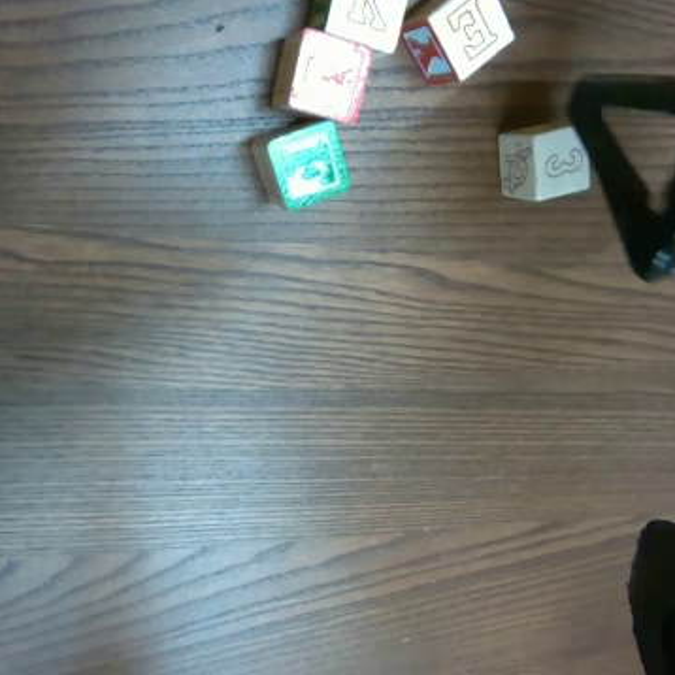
In a horizontally mirrored copy of this shot, the whitish block at 545,157 sits on which side of the green-bordered block at 302,157, left or right?
Answer:
left
Sweeping the gripper from the image's right edge toward its left edge, which object does it meet first, the pale block at 327,61 or the whitish block at 545,157?
Answer:
the whitish block
